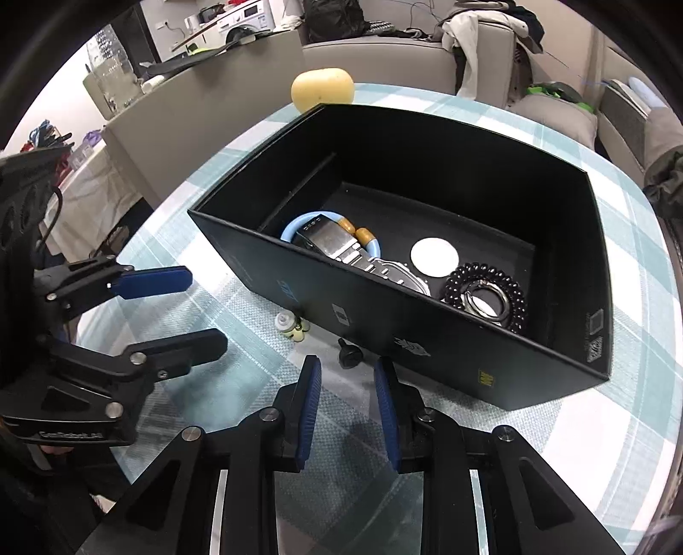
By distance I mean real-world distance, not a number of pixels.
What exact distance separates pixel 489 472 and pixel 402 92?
1.468 ft

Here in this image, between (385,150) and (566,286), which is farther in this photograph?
(385,150)

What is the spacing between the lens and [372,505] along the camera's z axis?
9.5 cm

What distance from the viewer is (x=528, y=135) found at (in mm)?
233

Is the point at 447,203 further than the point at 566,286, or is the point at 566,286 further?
the point at 447,203

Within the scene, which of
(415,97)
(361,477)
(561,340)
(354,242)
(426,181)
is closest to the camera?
(561,340)

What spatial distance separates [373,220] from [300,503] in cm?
17.7

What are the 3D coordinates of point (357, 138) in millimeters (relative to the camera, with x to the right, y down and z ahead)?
(5, -107, 155)

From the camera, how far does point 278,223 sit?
15.6cm

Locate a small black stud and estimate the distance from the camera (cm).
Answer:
[349,357], 12.9 cm

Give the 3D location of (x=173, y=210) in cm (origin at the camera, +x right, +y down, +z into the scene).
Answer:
(-19.3, -9.4, 23.0)

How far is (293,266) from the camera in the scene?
0.09 meters

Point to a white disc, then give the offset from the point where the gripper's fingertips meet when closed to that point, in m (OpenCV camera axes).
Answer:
(433, 257), offset (0.050, -0.060, 0.023)

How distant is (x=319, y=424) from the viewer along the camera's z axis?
11.8 cm

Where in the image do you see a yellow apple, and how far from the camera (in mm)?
[322,90], 222 mm

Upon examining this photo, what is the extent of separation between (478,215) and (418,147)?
0.06 meters

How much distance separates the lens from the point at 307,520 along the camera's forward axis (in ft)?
0.31

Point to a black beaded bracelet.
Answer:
(487, 294)

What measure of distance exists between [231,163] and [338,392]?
273mm

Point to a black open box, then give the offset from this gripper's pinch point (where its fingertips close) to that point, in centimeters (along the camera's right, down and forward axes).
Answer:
(427, 354), offset (2.9, -1.4, -3.3)

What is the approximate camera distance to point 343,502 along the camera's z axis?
0.319ft

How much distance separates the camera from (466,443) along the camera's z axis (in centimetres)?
6.3

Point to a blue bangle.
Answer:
(295, 224)
